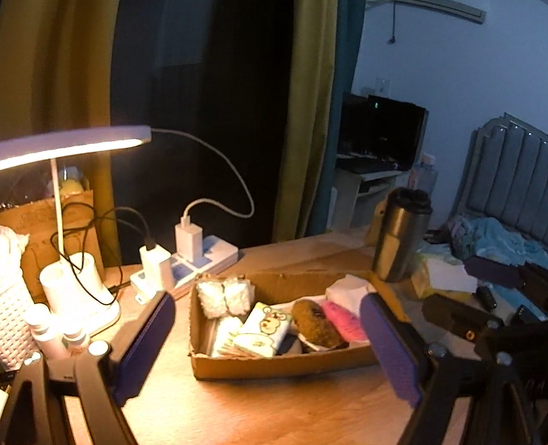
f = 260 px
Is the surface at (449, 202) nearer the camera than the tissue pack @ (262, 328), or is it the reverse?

The tissue pack @ (262, 328).

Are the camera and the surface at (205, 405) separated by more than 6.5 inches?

Yes.

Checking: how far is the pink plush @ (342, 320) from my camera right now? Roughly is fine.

12 inches.

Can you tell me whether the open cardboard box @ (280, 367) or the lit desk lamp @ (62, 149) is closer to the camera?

The lit desk lamp.

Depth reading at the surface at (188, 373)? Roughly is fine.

10 inches.

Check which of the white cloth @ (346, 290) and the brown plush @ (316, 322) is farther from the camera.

The white cloth.

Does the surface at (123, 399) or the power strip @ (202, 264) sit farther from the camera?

The power strip @ (202, 264).

